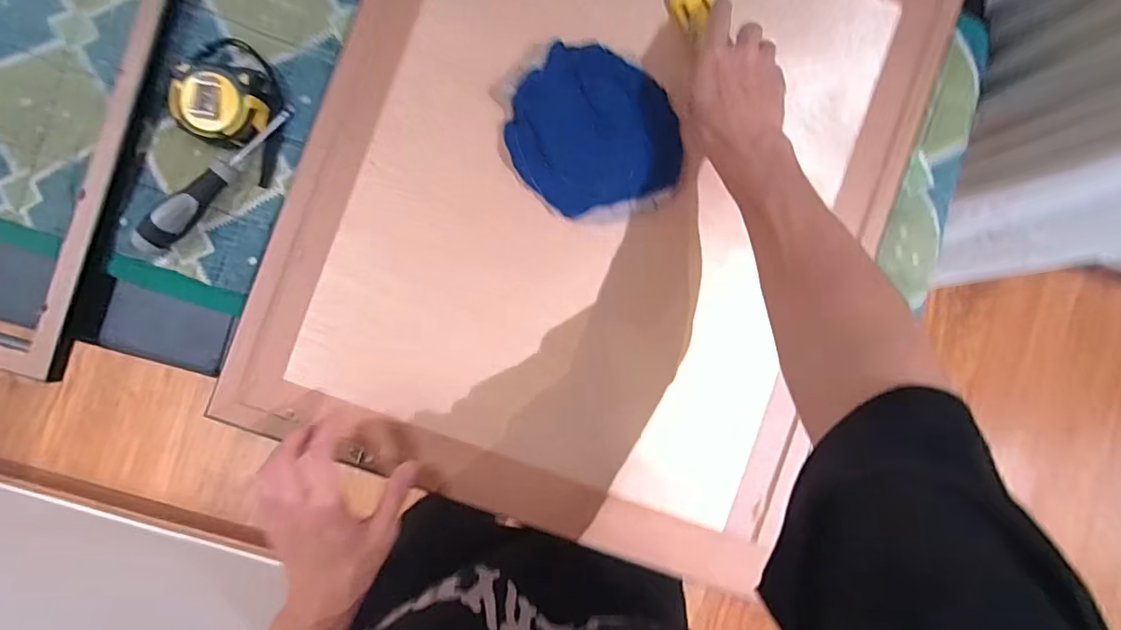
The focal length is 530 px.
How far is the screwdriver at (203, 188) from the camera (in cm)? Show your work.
Edges: (141, 251), (287, 105)
True size across the view ≈ 17.6 cm
Apparent size = √((287 − 141)² + (251 − 105)²) = 206 px
Depth = focal length × true size ÷ apparent size = 530 × 17.6 ÷ 206 = 45.3 cm
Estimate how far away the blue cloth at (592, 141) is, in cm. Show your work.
Edges: (502, 132), (680, 132)
True size across the view ≈ 15.7 cm
Apparent size = 680 − 502 = 178 px
Depth = focal length × true size ÷ apparent size = 530 × 15.7 ÷ 178 = 46.7 cm
